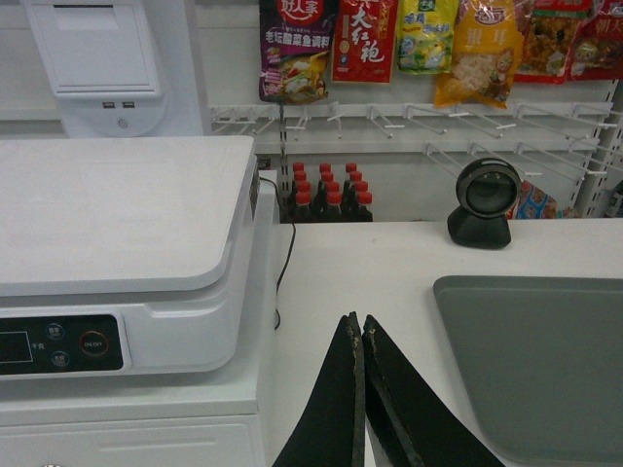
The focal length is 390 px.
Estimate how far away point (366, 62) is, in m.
0.945
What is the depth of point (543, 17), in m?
0.918
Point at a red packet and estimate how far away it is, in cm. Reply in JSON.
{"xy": [366, 23], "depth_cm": 90.2}
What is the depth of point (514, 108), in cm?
105.0
